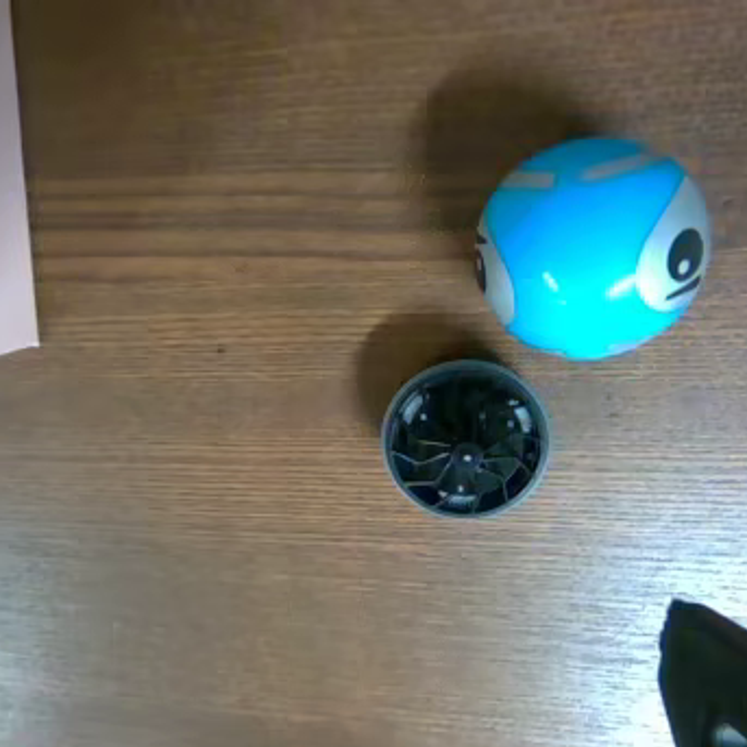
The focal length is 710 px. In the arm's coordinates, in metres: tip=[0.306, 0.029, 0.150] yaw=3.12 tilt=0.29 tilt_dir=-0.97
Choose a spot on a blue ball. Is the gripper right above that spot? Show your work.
Blue ball: at (595, 251)
Where the gripper would land: (362, 403)
Error right in the image ≈ 0.060 m
Error up in the image ≈ 0.053 m
Image right, in the arm's axes = (cos(yaw), sin(yaw)) = (cos(3.12), sin(3.12)) = (-1.000, 0.022)
Image up, in the arm's axes = (-sin(yaw), cos(yaw)) = (-0.022, -1.000)
Move = error right × image right + error up × image up = 0.060 × (-1.000, 0.022) + 0.053 × (-0.022, -1.000) = (-0.061, -0.052) m
Goal = tip + move = (0.306, 0.029) + (-0.061, -0.052) = (0.245, -0.023) m
Length of the move = √((-0.061)² + (-0.052)²) = 0.080 m
Lined up (within 0.02 m)? 0.080 ≥ 0.02, so no
